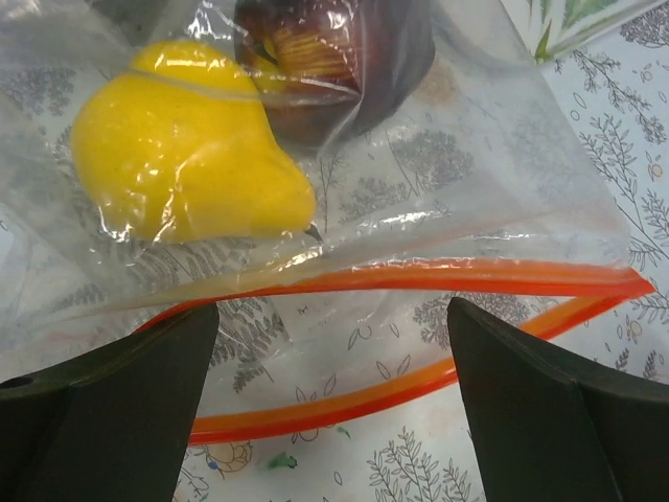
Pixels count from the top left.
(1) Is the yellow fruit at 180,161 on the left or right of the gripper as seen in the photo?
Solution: The yellow fruit at 180,161? left.
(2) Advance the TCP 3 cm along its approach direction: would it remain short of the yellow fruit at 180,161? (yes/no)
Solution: yes
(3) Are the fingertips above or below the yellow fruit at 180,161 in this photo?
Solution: In the photo, the fingertips are below the yellow fruit at 180,161.
